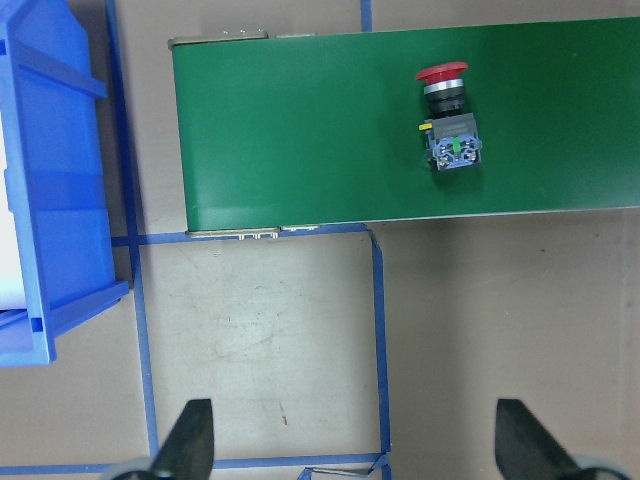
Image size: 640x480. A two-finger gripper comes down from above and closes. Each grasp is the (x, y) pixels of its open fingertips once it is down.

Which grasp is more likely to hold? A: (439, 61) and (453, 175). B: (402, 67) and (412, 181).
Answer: A

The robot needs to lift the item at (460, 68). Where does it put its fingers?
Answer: [[401, 138], [487, 114]]

